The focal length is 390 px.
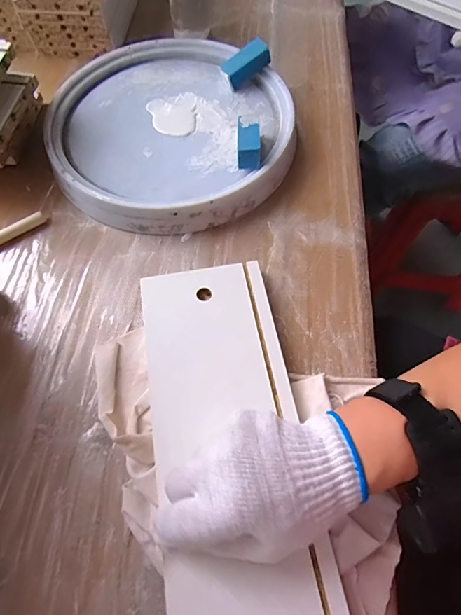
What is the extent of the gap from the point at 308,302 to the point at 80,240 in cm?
25.3

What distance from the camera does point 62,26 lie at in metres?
0.545

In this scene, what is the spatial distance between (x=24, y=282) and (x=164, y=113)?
0.267 meters

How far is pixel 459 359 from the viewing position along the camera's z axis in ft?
0.936

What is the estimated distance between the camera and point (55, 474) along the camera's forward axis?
328 mm

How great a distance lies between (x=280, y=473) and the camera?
0.783ft

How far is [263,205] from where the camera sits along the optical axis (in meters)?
0.452

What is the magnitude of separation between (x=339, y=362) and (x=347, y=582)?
168 mm

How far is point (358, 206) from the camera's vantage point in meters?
0.444

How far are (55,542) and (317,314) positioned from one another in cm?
29.2

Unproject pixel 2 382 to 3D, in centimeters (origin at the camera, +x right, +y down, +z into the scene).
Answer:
(-21.1, 6.9, 36.3)

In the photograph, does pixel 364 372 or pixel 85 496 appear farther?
pixel 364 372

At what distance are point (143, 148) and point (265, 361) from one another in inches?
11.70

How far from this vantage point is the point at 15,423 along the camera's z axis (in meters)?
0.348

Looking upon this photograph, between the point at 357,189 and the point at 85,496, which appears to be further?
the point at 357,189

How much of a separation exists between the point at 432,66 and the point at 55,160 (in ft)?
2.361

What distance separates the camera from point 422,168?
632mm

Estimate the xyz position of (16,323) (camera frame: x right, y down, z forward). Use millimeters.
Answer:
(-211, 16, 387)

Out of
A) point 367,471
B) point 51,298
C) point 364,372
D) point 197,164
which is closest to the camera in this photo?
point 367,471

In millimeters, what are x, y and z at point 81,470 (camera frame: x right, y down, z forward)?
(-125, 137, 329)

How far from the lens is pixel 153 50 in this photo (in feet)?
1.787

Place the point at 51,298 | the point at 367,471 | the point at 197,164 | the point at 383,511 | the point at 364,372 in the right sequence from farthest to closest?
the point at 197,164
the point at 51,298
the point at 364,372
the point at 383,511
the point at 367,471

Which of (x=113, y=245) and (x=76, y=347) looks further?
(x=113, y=245)
